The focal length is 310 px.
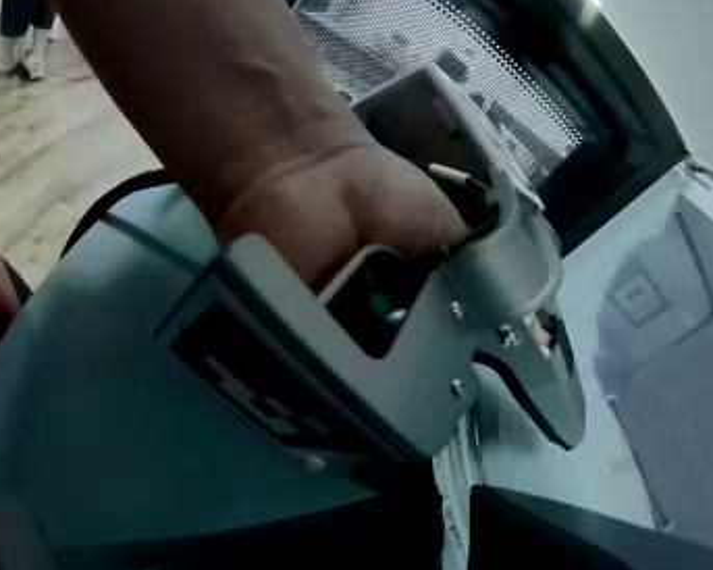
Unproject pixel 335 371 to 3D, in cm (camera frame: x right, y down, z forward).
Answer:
(-0.5, 2.0, 7.3)

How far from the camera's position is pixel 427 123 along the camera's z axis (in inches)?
5.27

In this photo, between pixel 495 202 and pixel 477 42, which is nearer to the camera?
pixel 495 202

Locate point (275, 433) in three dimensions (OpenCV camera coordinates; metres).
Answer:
(-0.029, 0.048, 0.102)

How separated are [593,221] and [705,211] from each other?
90 mm

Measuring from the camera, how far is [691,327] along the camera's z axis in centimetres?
26.2

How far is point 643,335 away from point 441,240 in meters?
0.39

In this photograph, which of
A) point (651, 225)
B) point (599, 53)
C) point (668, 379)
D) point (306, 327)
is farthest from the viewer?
point (668, 379)

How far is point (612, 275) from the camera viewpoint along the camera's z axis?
23.9 cm

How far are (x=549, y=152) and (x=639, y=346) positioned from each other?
31.1 cm

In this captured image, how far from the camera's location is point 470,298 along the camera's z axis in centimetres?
10.2

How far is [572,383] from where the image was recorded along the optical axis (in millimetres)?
125

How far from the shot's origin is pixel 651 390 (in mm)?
297

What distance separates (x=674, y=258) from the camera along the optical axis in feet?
0.68

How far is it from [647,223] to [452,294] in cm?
22.6

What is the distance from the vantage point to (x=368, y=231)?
110mm

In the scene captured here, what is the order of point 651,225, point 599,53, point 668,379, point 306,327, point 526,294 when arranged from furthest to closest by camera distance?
point 668,379 → point 651,225 → point 599,53 → point 526,294 → point 306,327

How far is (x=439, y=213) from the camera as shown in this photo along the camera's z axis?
0.11 metres

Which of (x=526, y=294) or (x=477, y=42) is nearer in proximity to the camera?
(x=526, y=294)

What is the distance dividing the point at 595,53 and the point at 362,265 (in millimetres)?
209

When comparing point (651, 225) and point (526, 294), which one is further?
point (651, 225)

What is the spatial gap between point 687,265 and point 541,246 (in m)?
0.28

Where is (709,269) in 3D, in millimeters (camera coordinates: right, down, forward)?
(345, -32, 190)
